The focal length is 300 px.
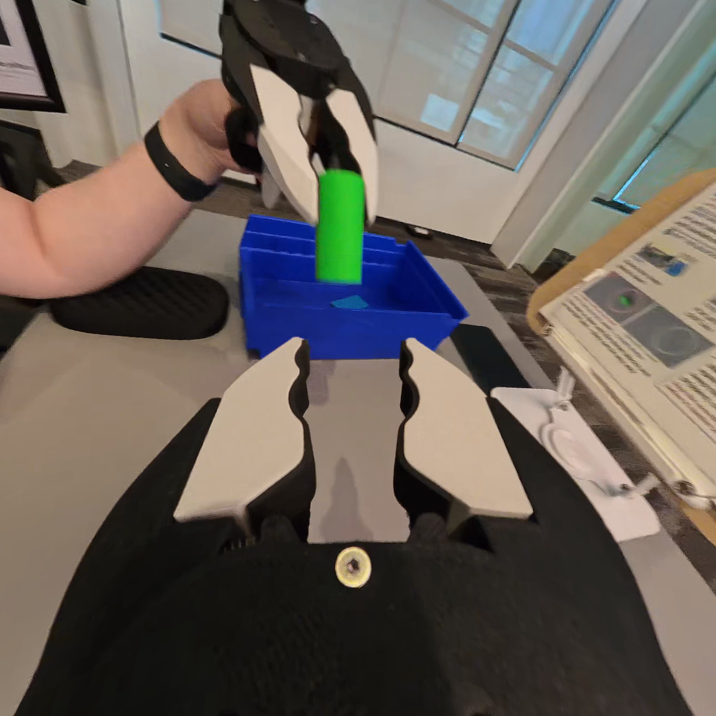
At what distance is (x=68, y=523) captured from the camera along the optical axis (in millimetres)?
227

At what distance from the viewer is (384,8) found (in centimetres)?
201.5

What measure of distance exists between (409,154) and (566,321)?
9.253ft

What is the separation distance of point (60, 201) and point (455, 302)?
1.538ft

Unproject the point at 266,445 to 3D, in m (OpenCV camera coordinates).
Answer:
(-0.024, 0.022, 0.077)

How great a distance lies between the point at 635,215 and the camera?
35.4cm

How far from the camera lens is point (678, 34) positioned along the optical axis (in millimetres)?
2012

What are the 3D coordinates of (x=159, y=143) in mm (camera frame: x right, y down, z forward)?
(-178, -193, 271)

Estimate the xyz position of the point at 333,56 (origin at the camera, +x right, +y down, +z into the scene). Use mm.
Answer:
(-16, -203, 202)

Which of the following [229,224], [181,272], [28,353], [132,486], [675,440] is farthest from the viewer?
[229,224]

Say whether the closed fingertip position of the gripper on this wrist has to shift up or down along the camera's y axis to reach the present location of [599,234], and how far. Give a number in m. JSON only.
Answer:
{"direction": "up", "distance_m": 1.453}

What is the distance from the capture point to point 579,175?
9.018 ft

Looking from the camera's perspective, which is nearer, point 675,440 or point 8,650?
point 8,650

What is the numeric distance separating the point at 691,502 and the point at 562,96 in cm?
354.2

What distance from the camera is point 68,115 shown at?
1.835 meters

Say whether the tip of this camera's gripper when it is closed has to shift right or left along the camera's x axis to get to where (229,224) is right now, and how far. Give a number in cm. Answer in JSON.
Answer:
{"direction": "left", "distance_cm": 25.6}

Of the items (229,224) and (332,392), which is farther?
(229,224)

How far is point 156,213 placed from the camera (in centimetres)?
31.0

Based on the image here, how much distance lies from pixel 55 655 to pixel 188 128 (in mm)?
338

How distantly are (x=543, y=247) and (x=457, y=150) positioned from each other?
1393mm

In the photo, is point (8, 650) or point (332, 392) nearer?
point (8, 650)

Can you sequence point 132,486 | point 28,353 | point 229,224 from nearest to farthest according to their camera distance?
point 132,486 → point 28,353 → point 229,224

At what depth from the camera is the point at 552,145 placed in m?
2.775

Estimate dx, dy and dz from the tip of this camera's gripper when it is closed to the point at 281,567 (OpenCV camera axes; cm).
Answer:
(-1.1, 4.2, -9.5)

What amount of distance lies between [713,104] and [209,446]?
16.565ft

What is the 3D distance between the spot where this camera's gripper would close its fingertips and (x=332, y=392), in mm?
251

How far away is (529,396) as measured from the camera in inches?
19.66
